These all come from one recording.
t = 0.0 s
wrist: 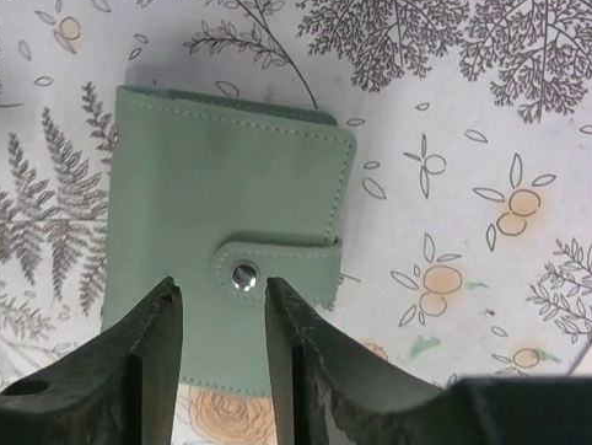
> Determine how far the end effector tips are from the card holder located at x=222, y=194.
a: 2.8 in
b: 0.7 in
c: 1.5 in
c
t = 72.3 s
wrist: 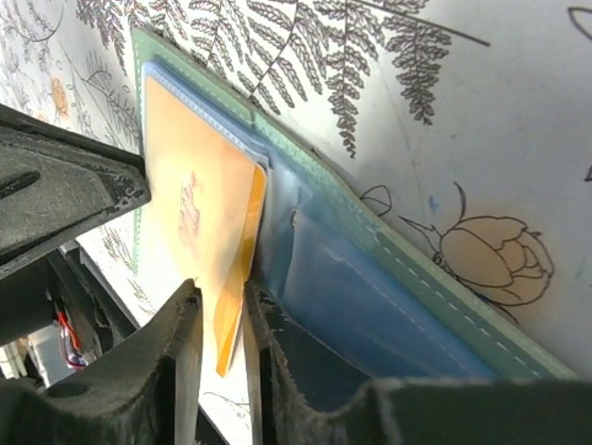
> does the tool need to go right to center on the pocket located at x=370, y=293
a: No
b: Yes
b
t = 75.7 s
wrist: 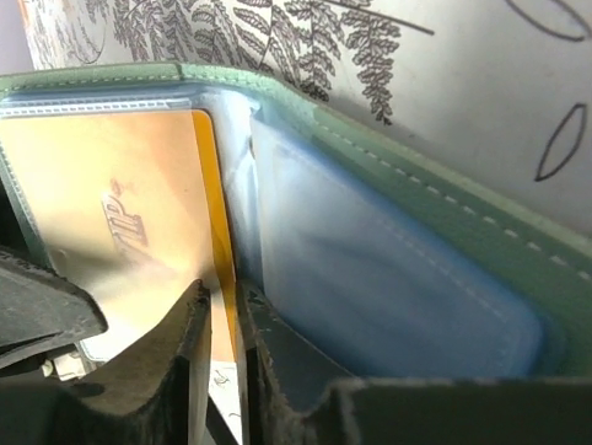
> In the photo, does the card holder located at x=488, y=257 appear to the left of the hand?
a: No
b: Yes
a
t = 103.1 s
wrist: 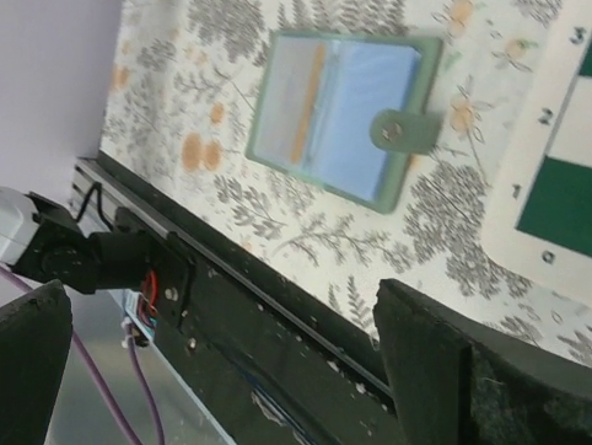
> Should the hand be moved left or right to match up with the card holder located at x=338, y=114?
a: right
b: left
a
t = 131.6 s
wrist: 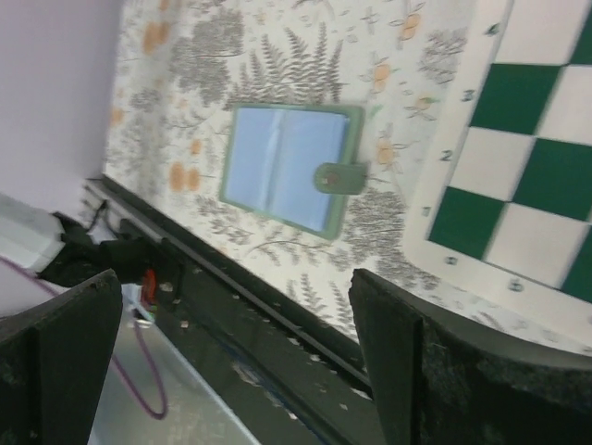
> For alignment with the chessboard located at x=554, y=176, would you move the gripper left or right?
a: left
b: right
b
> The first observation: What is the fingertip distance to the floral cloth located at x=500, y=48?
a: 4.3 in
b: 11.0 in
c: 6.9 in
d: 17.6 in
a
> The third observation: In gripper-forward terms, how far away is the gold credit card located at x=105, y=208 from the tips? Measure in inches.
0.6 in.
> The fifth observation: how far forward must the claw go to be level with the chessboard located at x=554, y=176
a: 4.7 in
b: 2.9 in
b
